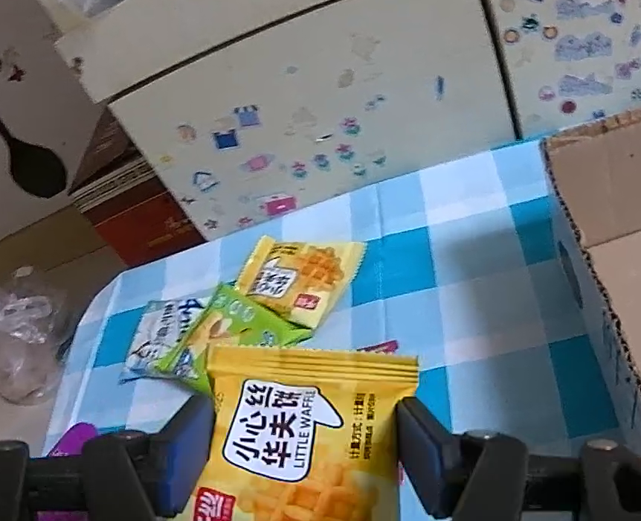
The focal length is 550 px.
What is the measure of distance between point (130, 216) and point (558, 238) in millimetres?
532

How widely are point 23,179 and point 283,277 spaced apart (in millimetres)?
867

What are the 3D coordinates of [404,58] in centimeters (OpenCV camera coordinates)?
(5.6, -13.4, 34.8)

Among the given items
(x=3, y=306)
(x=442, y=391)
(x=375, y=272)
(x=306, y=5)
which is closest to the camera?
(x=442, y=391)

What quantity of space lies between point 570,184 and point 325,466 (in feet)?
0.67

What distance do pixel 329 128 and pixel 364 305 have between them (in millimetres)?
131

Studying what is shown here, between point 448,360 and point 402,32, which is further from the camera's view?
point 402,32

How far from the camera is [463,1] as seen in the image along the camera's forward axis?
1.046 ft

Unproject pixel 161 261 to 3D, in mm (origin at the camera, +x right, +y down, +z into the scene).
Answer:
(-138, 1, 469)

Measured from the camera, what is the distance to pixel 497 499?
7.2cm

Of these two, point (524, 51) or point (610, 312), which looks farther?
point (524, 51)

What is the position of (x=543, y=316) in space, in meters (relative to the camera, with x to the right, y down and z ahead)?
(0.122, 0.030, 0.286)

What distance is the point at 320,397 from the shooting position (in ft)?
0.46

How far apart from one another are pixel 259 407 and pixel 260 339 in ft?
0.64

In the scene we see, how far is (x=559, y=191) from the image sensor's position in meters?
0.24

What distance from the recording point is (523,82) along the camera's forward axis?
0.36m

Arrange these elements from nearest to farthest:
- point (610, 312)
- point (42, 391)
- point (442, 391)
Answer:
point (610, 312)
point (442, 391)
point (42, 391)

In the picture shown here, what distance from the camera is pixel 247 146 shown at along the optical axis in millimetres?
398

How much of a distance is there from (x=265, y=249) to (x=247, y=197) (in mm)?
53

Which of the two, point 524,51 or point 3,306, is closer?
point 524,51

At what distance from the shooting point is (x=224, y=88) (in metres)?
0.36

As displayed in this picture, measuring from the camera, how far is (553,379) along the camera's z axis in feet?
0.85

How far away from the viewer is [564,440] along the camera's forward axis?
9.23 inches
